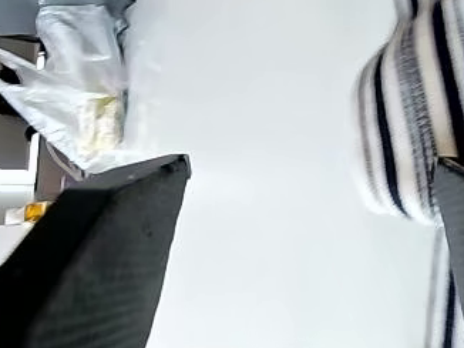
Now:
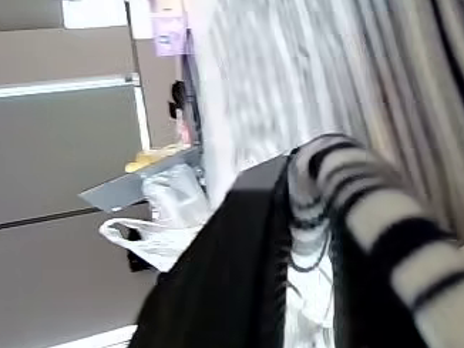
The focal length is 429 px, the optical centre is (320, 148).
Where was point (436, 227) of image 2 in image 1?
on the gripper
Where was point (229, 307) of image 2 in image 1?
on the gripper
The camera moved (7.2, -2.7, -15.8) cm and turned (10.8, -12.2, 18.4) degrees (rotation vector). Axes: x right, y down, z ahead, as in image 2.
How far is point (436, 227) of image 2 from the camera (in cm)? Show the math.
Match in image 1: it moves with the camera, so can't triangulate
Depth ≈ 7.4 cm
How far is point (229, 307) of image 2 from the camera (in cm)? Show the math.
Match in image 1: it moves with the camera, so can't triangulate
Depth ≈ 5.9 cm
